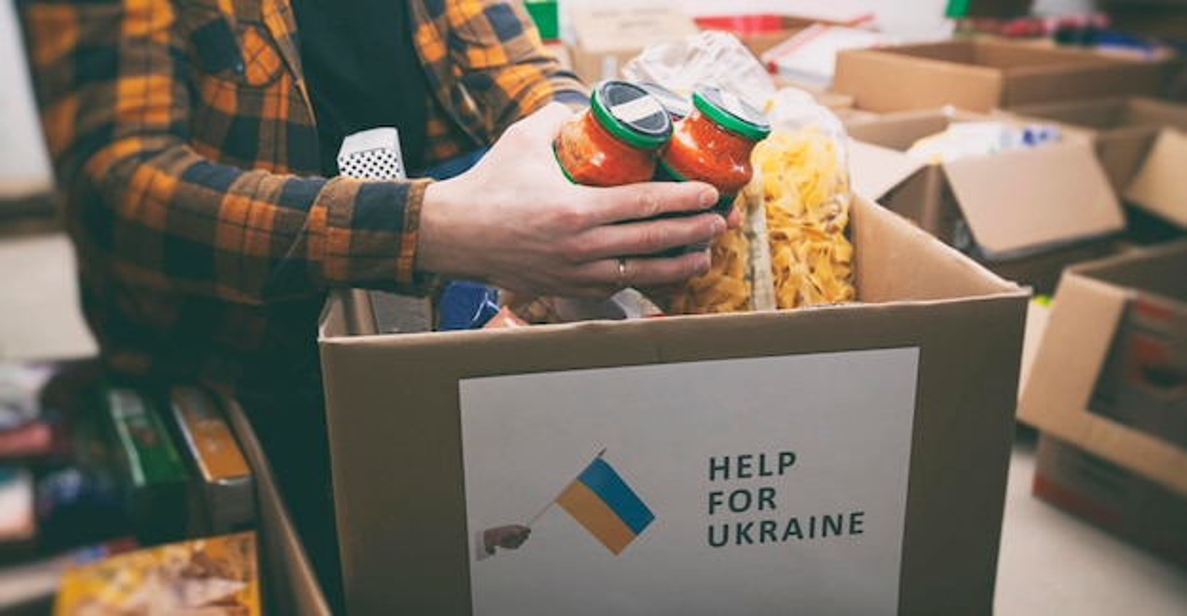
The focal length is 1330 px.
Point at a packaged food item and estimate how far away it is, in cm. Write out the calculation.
Position in the image: (785, 220)
Edges: (751, 309), (827, 110)
Size in the image = sqrt((827 - 751)^2 + (309 - 110)^2) = 213 px
True size ≈ 17.3 cm
Distance = focal length * true size / size in the image = 1330 * 17.3 / 213 = 108.0 cm
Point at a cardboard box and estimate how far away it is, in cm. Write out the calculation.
Position in the image: (986, 76)
Edges: (835, 76), (1165, 72)
Size in the image = sqrt((1165 - 835)^2 + (76 - 72)^2) = 330 px
True size ≈ 49.5 cm
Distance = focal length * true size / size in the image = 1330 * 49.5 / 330 = 199.5 cm
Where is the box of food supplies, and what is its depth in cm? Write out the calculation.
Position in the image: (990, 188)
Edges: (848, 133), (1121, 232)
Size in the image = sqrt((1121 - 848)^2 + (232 - 133)^2) = 290 px
True size ≈ 36.4 cm
Distance = focal length * true size / size in the image = 1330 * 36.4 / 290 = 166.9 cm
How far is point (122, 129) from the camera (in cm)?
104.0
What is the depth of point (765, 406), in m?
0.942
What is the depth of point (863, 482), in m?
0.970
